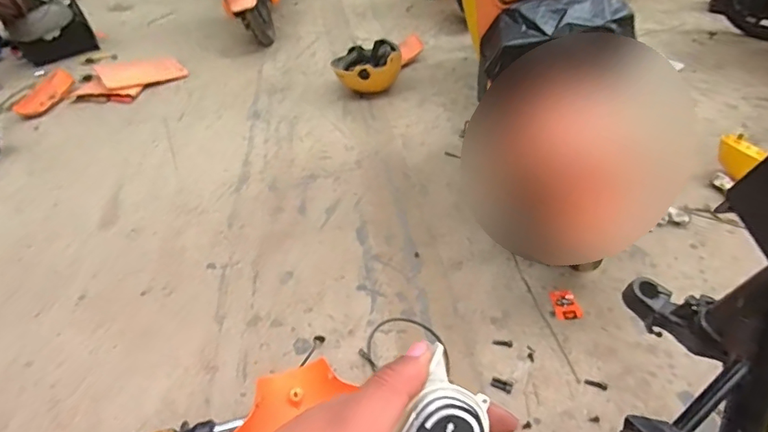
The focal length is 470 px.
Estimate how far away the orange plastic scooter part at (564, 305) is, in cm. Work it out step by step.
Endpoints: (553, 311), (583, 311)
Actual size ≈ 6.2 cm
Size in the image = 583 - 553 = 30 px
Distance = focal length · actual size / size in the image = 470 · 6.2 / 30 = 97.1 cm
